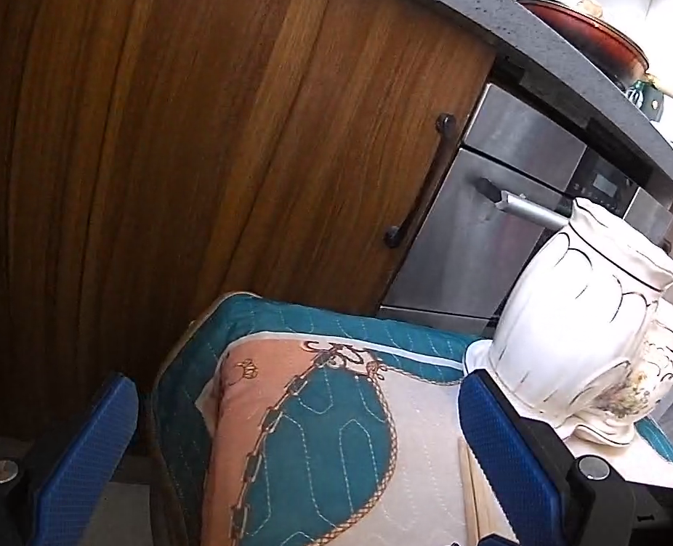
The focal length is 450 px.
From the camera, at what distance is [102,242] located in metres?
0.373

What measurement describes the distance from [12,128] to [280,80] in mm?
234

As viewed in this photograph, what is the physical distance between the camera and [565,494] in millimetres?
68

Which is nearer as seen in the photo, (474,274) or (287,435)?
(287,435)

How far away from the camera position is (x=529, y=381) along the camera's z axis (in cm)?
25.1

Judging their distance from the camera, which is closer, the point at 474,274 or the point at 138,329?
the point at 138,329

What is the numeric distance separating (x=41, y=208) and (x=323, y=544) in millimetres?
352

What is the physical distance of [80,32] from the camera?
0.873ft

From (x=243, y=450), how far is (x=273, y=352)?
71mm

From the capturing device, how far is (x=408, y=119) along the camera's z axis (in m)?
0.408

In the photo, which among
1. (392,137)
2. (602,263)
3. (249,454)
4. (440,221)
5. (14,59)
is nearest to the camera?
(249,454)

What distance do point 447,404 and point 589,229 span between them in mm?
141

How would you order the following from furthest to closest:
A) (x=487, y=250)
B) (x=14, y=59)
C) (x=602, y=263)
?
(x=487, y=250) > (x=14, y=59) > (x=602, y=263)

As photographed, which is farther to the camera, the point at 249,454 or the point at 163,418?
the point at 163,418

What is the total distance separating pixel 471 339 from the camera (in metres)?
0.362

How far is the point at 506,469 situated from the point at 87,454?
0.087m

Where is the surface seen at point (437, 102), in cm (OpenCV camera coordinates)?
(10.1, -16.5, 40.7)

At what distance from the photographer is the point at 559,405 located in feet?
0.812

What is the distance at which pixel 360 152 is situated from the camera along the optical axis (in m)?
0.412

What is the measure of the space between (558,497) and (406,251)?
17.45 inches

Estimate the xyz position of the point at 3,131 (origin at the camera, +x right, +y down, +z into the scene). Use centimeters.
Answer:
(-27.4, -11.7, 28.2)

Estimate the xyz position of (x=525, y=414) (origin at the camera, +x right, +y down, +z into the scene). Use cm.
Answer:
(12.3, 9.0, 26.0)

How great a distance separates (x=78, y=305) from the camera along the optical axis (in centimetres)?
40.0
